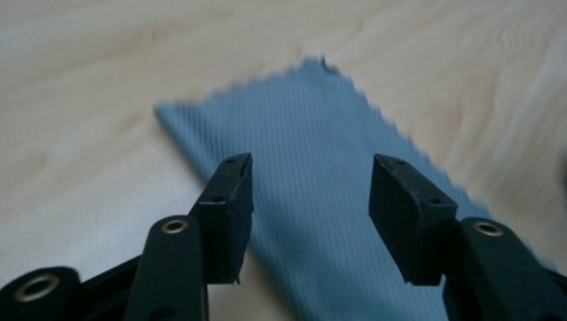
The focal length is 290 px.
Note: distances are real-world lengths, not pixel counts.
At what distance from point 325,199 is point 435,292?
64mm

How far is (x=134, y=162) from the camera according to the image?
5.97 inches

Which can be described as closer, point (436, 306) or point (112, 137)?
point (436, 306)

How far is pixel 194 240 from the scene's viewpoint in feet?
0.210

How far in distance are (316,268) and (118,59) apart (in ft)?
0.571

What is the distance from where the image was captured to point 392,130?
0.183 m

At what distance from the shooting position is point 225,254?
0.244 ft

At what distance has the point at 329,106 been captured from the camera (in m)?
0.186

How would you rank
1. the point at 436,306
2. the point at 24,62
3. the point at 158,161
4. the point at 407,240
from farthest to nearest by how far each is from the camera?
the point at 24,62, the point at 158,161, the point at 436,306, the point at 407,240

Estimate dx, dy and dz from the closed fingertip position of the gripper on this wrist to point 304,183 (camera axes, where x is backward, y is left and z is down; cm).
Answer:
(-4.4, -0.2, 0.5)

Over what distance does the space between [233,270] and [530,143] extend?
0.216 m

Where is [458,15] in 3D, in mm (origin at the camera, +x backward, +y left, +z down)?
(-257, -156, -130)

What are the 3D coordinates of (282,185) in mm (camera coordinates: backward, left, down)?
(-156, 0, 13)

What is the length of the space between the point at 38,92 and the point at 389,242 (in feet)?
0.657

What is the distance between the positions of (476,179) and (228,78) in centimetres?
16.6

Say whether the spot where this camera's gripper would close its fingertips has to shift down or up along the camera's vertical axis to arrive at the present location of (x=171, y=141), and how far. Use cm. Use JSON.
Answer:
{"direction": "up", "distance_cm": 1.8}

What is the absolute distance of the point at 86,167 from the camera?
147 millimetres

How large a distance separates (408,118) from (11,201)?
0.221m

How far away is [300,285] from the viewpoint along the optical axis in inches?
5.02

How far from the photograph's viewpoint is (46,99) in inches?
6.44

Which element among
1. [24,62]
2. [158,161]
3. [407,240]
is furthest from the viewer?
[24,62]

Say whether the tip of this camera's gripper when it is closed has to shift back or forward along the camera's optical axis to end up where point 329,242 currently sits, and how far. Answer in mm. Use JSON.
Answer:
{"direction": "forward", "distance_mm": 26}

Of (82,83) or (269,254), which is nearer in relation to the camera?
(269,254)

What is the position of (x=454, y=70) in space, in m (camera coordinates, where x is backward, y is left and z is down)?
(-0.219, -0.129, -0.069)

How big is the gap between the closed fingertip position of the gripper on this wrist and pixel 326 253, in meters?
0.044

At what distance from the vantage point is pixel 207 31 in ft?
0.680

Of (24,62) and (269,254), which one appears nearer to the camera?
(269,254)
